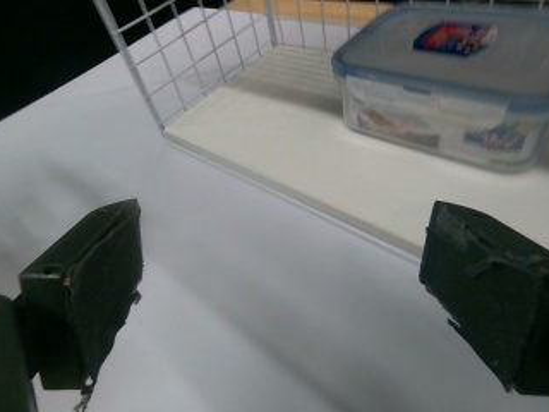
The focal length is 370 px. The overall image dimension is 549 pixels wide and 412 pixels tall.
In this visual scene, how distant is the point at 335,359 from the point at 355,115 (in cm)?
14.9

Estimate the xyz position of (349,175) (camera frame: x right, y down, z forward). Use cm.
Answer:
(4.5, -1.8, 23.4)

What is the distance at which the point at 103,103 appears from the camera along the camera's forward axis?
39.7 centimetres

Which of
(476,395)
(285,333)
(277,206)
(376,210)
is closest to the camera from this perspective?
(476,395)

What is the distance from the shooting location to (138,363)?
18.7 centimetres

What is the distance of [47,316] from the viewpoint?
0.198 ft

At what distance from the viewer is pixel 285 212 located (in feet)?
0.793

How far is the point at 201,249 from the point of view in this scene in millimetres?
232

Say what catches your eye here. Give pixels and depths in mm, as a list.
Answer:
- container [474,81]: 188 mm

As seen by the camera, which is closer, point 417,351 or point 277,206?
point 417,351

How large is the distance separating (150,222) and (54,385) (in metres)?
0.200

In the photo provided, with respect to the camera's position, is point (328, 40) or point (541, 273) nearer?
point (541, 273)

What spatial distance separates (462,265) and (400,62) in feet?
0.529

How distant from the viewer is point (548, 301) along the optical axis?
0.065m

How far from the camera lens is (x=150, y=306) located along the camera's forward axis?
0.686 feet

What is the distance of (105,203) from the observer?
27.9cm

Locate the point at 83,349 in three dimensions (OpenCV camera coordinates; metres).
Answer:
(-0.034, 0.025, 0.063)

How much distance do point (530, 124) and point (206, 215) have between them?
0.607 ft
